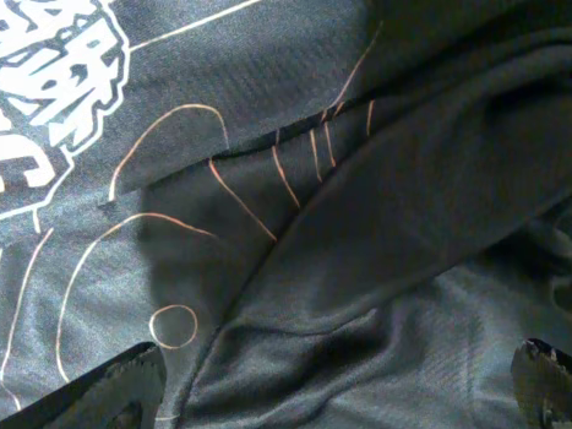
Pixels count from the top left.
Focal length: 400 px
Operator: Would a straight-line move of 20 millimeters from the gripper's fingertips be enough to reach the cloth at <316, 190>?
Robot: No
Operator: Image-space vertical direction needed to move the logo at <36, 50> onto the cloth at <316, 190>: up or down?
Robot: Down
Operator: hey, quick one: which side does the logo at <36, 50> need to scoot toward to be centred horizontally in the picture?
Robot: Right
